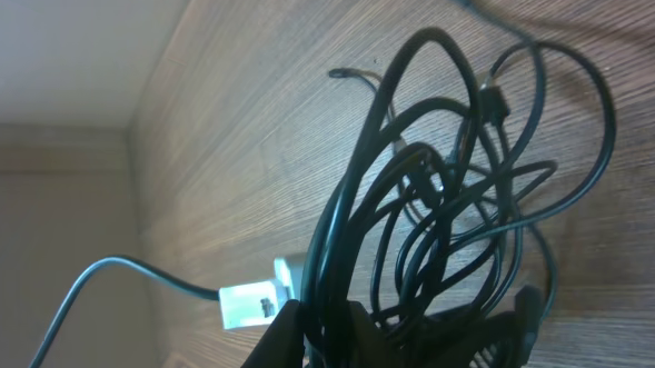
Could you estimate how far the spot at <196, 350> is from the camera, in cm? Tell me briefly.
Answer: From the viewpoint of this photo, the spot at <196, 350> is 62.4 cm away.
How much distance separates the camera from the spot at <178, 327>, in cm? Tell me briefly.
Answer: In this image, the depth of the spot at <178, 327> is roughly 69.1 cm.
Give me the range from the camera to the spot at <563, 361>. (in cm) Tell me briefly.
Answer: The camera sees the spot at <563, 361> at a depth of 19.5 cm.
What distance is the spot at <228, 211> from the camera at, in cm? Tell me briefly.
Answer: The estimated depth of the spot at <228, 211> from the camera is 49.5 cm.
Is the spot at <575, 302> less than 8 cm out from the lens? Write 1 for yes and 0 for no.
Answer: 0
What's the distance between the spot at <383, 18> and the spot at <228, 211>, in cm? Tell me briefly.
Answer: Going straight from the spot at <383, 18> to the spot at <228, 211> covers 32.8 cm.
